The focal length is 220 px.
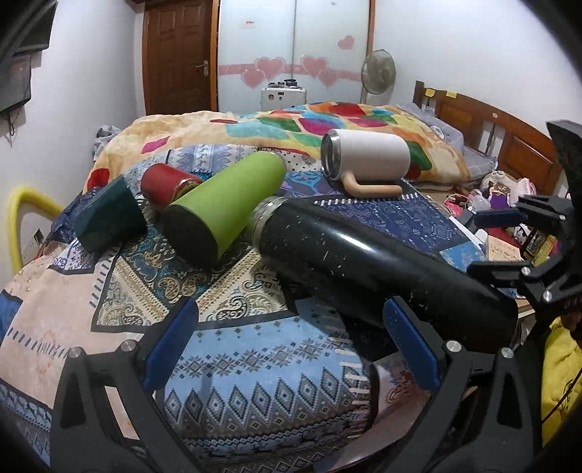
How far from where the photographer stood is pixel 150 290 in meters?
0.168

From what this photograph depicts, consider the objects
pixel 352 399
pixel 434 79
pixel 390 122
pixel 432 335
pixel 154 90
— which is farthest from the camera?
pixel 154 90

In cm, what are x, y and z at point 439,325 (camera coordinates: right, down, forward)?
(8.3, 5.1, 9.8)

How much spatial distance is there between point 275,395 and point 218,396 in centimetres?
3.6

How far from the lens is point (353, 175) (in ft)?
1.015

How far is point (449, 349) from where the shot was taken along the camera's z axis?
0.191 feet

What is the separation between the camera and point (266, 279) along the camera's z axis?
185mm

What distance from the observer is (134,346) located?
61 mm

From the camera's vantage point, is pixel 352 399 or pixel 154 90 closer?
pixel 352 399

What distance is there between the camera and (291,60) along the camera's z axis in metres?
1.620

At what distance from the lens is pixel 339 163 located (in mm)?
305

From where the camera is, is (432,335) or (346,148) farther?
(346,148)

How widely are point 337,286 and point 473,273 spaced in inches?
4.05

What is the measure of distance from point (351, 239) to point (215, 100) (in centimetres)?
211.8

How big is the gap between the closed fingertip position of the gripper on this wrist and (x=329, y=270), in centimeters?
2.7

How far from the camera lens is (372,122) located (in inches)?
34.34

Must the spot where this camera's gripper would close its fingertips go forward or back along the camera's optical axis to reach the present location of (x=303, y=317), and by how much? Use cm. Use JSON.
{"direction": "forward", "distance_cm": 2.7}

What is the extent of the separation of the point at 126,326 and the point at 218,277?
0.316 feet

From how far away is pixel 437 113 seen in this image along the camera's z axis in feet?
3.799

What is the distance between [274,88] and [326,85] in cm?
66.9

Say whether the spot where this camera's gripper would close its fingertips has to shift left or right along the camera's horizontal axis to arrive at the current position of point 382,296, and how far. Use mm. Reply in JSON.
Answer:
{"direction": "right", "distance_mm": 52}

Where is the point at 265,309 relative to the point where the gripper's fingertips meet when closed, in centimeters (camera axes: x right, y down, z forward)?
(-2.0, 2.2, 3.2)

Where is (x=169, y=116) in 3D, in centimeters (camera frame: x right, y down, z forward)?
(-48.8, -47.1, 70.7)

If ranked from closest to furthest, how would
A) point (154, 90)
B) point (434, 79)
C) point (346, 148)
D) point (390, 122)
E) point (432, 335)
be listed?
point (432, 335)
point (346, 148)
point (390, 122)
point (434, 79)
point (154, 90)

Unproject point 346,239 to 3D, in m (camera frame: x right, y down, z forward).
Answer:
(0.034, 0.003, 0.135)

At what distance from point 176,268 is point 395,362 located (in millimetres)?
201

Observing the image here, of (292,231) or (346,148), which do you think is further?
(346,148)
